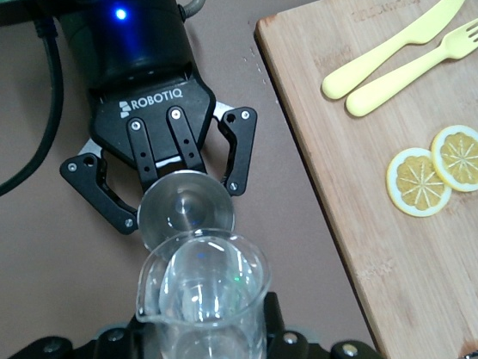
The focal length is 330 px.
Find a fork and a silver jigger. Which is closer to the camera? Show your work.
Fork: at (462, 40), depth ≈ 29.5 cm
Silver jigger: at (186, 200), depth ≈ 17.5 cm
Comparison: 17.5 < 29.5
Answer: silver jigger
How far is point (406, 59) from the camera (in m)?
0.29
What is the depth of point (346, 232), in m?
0.28
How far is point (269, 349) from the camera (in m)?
0.11
